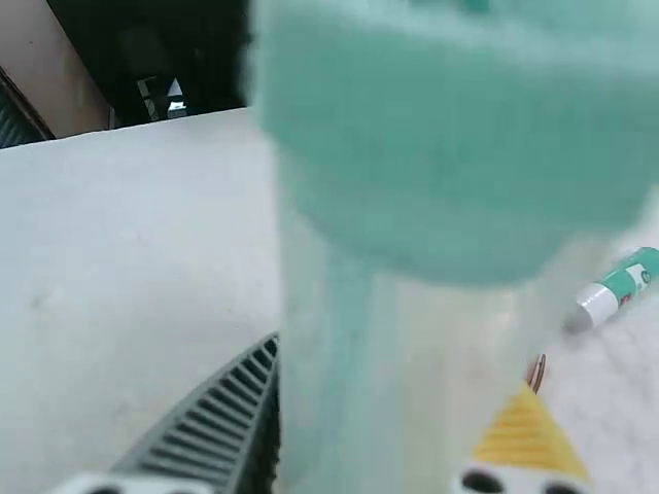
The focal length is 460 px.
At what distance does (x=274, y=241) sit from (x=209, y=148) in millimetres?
139

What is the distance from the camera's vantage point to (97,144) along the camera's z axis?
1.417 ft

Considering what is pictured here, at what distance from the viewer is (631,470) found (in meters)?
0.21

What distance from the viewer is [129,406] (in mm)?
249

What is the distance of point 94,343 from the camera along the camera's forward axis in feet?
0.91

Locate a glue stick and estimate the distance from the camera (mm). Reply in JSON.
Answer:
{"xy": [617, 291], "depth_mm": 255}

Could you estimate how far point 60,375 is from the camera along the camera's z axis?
0.27m

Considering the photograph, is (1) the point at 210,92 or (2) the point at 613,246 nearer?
(2) the point at 613,246

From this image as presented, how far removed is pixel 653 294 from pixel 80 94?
4.152 ft

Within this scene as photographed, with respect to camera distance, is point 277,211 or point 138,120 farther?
point 138,120

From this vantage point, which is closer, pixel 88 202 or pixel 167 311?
pixel 167 311

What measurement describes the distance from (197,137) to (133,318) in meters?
0.20

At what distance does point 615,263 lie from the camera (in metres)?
0.29

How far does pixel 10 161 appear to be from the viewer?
1.385 feet

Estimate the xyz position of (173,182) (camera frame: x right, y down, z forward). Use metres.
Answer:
(-0.129, -0.054, 0.385)

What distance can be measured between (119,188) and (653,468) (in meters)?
0.39

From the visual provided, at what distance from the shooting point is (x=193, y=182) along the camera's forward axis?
0.38 metres

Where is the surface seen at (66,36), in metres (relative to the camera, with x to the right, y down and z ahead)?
(-0.668, -0.535, 1.180)
